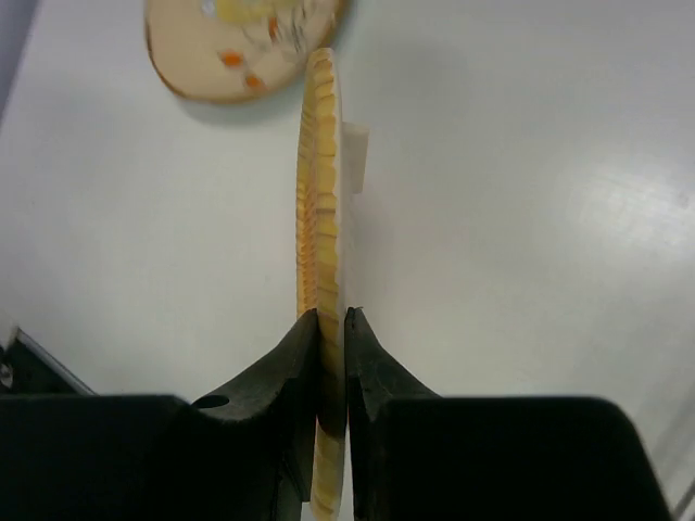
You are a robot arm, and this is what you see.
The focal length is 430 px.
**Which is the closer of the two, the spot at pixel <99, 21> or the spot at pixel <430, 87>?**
The spot at pixel <430, 87>

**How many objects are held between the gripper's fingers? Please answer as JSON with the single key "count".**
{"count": 1}

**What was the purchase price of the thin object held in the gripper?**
The photo does not show what the held object cost, so its price cannot be determined.

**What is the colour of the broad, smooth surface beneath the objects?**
White

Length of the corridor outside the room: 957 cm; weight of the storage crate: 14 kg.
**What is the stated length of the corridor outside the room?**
957 cm

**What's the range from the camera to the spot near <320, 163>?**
Around 14.1 cm

